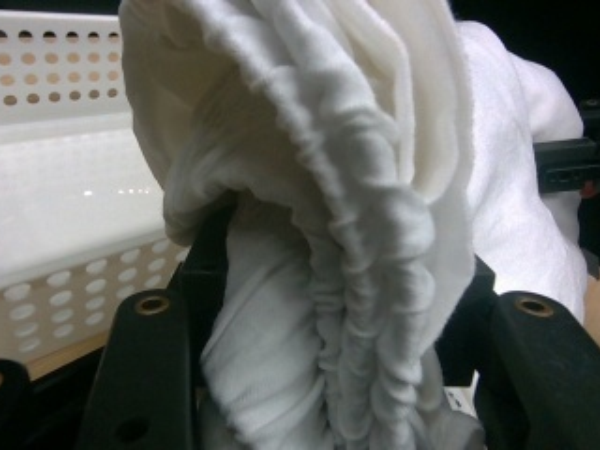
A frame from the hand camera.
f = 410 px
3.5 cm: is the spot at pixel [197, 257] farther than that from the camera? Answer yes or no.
Yes.
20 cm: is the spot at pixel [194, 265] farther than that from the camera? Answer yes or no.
No.
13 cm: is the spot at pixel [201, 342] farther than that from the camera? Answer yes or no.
No.
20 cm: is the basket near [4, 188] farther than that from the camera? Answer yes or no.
Yes.
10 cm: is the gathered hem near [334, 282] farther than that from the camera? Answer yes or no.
No.
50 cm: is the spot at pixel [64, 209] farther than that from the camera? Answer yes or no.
No.
